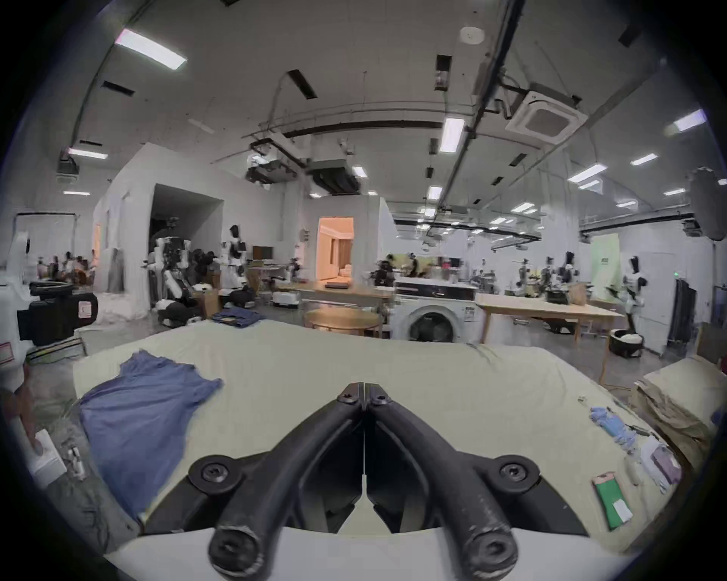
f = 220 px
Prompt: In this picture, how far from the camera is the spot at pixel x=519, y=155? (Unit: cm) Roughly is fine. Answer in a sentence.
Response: In camera coordinates, the spot at pixel x=519, y=155 has a depth of 516 cm.

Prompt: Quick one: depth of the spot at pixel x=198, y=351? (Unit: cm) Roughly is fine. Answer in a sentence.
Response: The camera is separated from the spot at pixel x=198, y=351 by 68 cm.

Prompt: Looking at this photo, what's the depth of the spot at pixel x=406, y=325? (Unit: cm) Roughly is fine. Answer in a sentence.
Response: The spot at pixel x=406, y=325 lies at roughly 151 cm from the camera.

